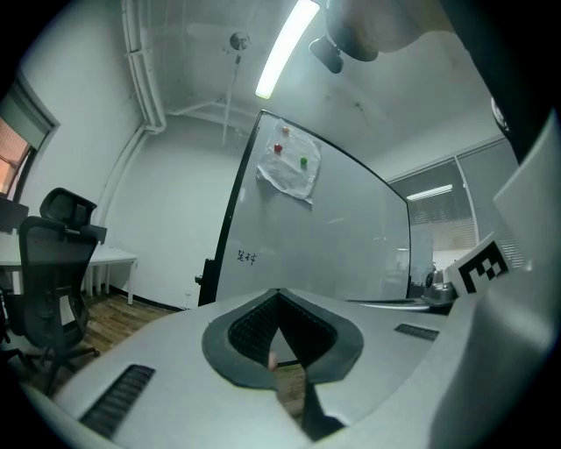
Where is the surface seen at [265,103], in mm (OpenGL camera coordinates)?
(-228, 2114, -1816)

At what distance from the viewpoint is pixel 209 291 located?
28.0 cm

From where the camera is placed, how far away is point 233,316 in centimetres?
6.4

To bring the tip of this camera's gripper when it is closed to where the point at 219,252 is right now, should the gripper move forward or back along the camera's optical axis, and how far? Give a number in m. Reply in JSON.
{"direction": "forward", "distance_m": 0.197}

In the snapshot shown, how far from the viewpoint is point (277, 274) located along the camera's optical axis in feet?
1.157

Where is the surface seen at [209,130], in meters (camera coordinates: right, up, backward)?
(-1.317, 1.816, -2.063)

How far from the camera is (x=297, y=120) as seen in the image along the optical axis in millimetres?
2111

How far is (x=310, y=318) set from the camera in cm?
6.8

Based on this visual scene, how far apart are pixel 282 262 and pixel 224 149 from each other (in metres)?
2.534

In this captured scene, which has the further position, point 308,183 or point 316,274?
point 308,183

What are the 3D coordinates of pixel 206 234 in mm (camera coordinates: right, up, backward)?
(-1104, -162, -1880)

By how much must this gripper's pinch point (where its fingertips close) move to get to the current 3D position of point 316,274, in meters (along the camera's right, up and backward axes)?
(0.115, -0.107, -0.287)

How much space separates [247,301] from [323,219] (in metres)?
0.401

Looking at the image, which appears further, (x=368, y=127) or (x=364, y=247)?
(x=368, y=127)

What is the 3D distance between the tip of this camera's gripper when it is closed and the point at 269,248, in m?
0.250

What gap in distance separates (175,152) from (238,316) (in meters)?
2.777

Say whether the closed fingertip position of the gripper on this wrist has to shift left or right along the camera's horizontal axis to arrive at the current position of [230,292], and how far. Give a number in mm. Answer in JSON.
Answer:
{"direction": "left", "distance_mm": 128}

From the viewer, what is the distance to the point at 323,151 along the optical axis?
0.498m

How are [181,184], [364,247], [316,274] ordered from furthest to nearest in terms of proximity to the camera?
[181,184], [364,247], [316,274]

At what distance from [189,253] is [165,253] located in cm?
38.6

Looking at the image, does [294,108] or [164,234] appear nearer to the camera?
[164,234]

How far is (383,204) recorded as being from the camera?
2.038ft

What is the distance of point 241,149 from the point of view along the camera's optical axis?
2.285 meters

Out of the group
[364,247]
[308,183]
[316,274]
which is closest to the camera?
[316,274]

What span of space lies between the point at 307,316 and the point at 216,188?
2.306 meters

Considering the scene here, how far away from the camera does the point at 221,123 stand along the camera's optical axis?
2.101 m

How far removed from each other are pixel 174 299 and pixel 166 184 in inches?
70.85
